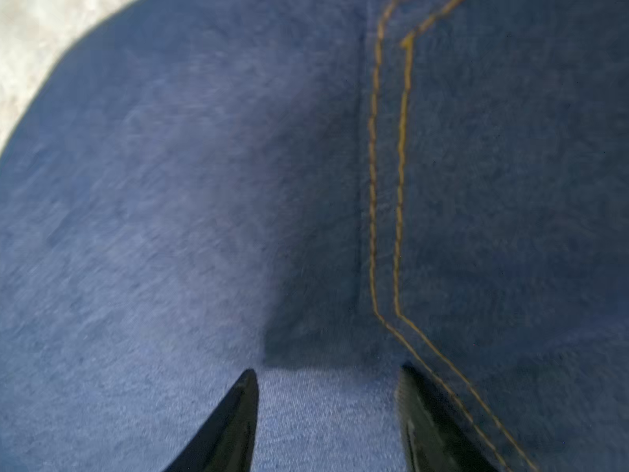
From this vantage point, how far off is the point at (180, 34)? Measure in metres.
That's 0.086 m.
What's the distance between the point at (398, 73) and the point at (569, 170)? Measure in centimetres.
Roughly 5.2 cm in a straight line.
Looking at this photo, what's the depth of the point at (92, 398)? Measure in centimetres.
The camera is 12.6 cm from the point at (92, 398).
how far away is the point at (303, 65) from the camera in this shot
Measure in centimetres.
Somewhere near 7.6 cm.
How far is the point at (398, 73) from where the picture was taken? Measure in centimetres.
Looks like 7.1 cm.
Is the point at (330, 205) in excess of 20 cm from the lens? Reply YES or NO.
NO
